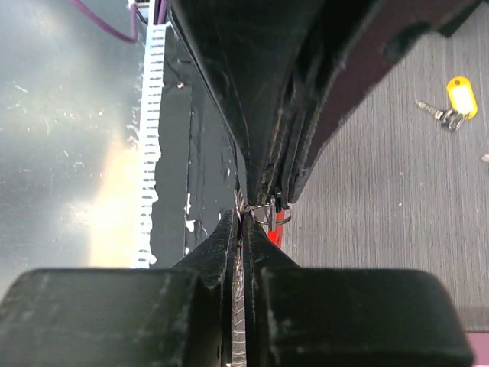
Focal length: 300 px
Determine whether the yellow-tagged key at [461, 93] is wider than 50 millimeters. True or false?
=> False
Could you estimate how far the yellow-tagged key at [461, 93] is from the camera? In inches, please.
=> The range from the camera to the yellow-tagged key at [461, 93] is 12.8 inches.
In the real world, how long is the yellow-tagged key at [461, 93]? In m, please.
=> Tip to tip, the yellow-tagged key at [461, 93] measures about 0.049 meters.
